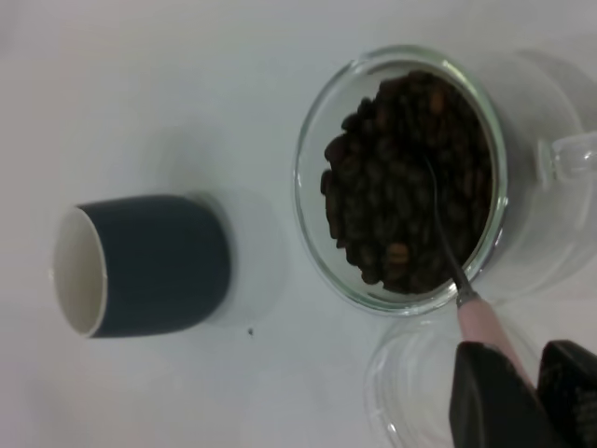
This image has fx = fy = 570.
In the actual world, the beans at pixel (410, 178) are how far from the spot at pixel (465, 189)? [cm] No need to be exact. Use a full sentence.
Measured point to point, the beans at pixel (410, 178) and the spot at pixel (465, 189) are 2 cm apart.
What's the depth of the spot at pixel (348, 252) in this frame? [cm] No need to be exact. Use a full sentence.
In this image, the depth of the spot at pixel (348, 252) is roughly 22 cm.
So how far away from us is the beans at pixel (410, 178) in this picture? [cm] No need to be exact. Use a full sentence.
From the lens, the beans at pixel (410, 178) are about 20 cm away.
Which one's further back, the spot at pixel (166, 301) or the spot at pixel (344, 104)? Use a full sentence.
Comparing the spot at pixel (344, 104) and the spot at pixel (166, 301), the more distant object is the spot at pixel (166, 301).
Could you estimate how far the spot at pixel (331, 76) is from the camera? [cm] No need to be exact. Tell me briefly.
The spot at pixel (331, 76) sits 31 cm from the camera.
Estimate the distance that separates the spot at pixel (344, 104) and the spot at pixel (31, 400). [cm] No need to be exact. Use a full sentence.
distance from the spot at pixel (344, 104) to the spot at pixel (31, 400) is roughly 62 cm
Check if the spot at pixel (31, 400) is closer to camera than the spot at pixel (145, 347). Write 1 for yes and 0 for no.
0
Where along the depth axis is the spot at pixel (465, 189), counting from the camera? [cm] No need to be exact. Use a full sentence.
From the viewpoint of this photo, the spot at pixel (465, 189) is 19 cm away.
